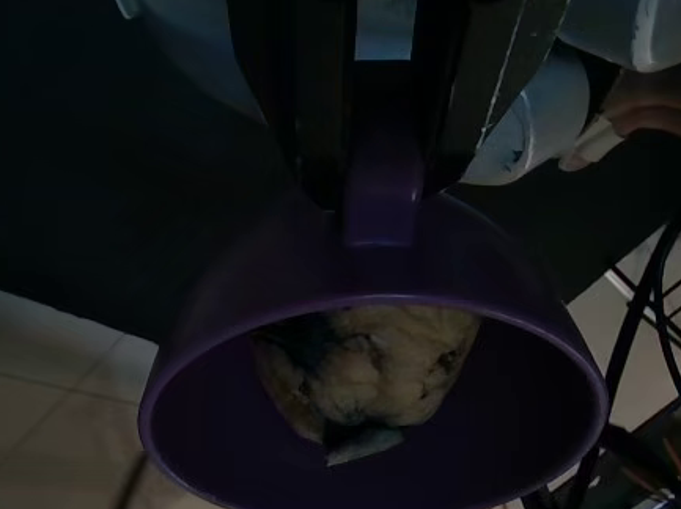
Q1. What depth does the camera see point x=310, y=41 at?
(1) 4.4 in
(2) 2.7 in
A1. 2

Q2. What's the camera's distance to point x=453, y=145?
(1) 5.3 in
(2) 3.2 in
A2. 2

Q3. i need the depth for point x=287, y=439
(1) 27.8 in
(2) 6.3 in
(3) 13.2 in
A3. 2

